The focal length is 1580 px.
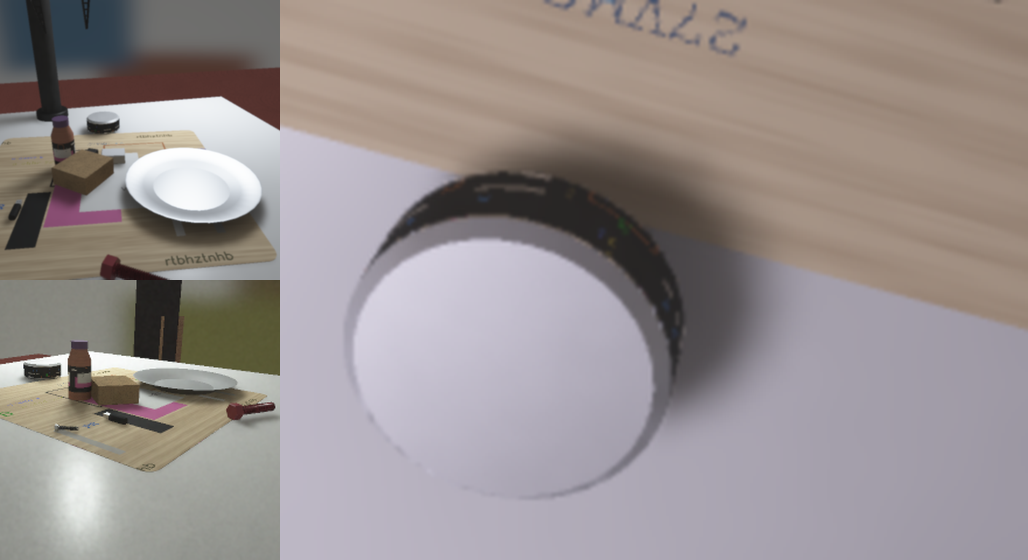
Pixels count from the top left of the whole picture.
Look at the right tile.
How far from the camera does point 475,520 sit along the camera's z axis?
47.5cm

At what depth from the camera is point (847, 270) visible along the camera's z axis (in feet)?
1.36

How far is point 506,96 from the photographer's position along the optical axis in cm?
40.5

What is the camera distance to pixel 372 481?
0.47 m

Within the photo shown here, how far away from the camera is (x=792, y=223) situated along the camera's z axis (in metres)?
0.41

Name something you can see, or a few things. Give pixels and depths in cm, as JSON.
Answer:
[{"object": "can", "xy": [515, 336], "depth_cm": 39.8}]

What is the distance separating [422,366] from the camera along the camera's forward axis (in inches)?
16.01

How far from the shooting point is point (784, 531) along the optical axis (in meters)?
0.46

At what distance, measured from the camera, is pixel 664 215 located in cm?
41.5
